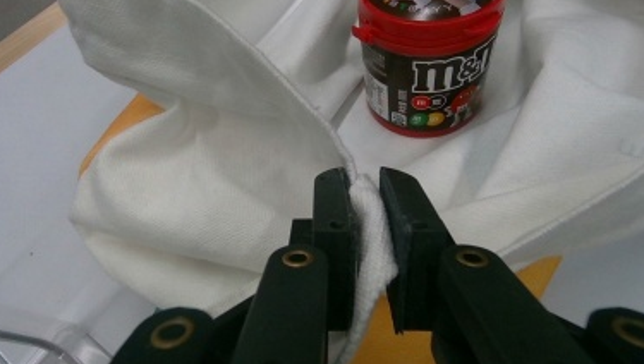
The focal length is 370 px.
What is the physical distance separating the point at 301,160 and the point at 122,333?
125 mm

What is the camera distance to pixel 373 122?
0.211 metres

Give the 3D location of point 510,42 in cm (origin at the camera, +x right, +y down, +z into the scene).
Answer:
(11.5, -8.5, 22.4)

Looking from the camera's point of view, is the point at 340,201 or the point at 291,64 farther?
the point at 291,64

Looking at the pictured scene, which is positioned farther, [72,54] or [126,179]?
[72,54]

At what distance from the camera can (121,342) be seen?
0.559 feet

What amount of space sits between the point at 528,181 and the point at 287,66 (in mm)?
119

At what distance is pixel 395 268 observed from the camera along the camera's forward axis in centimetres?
8.0

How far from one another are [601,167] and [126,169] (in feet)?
0.524

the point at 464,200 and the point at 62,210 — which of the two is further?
the point at 62,210

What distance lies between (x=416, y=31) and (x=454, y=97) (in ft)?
0.143

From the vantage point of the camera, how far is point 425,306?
77 millimetres

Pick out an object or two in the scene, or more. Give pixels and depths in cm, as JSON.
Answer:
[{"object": "jar", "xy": [431, 45], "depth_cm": 15.0}]

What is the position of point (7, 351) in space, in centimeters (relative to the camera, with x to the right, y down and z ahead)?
(-14.9, 8.0, 17.8)

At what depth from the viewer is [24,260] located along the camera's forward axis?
0.204m

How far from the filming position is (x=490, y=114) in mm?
200

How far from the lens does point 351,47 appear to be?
0.215 m

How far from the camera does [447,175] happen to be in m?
0.161
